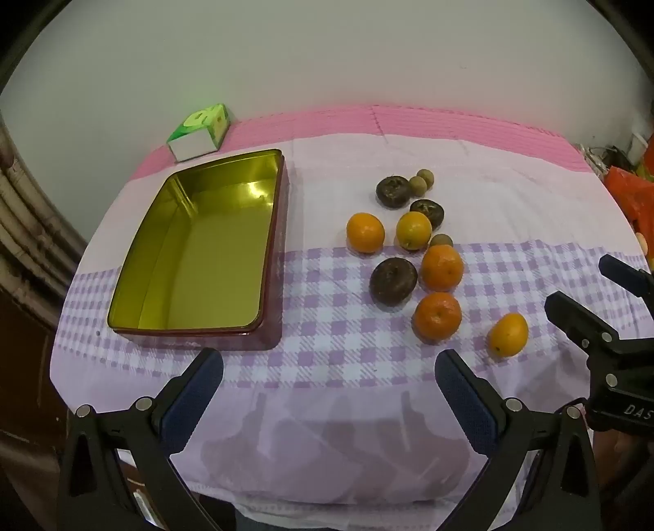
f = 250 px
<question>Does point (404, 83) sit beyond the 10 inches mark from the camera? Write 1 for yes and 0 for no.</question>
<answer>1</answer>
<question>Can you estimate how far point (376, 279) is from point (449, 469), in inches?</question>
<answer>6.9 inches</answer>
<question>Where along the depth axis is point (469, 213), counting from the camera, in inches?</question>
<answer>10.6 inches</answer>
<question>what is distance of point (435, 401) to the camera
(in inches)</question>
<answer>6.7 inches</answer>
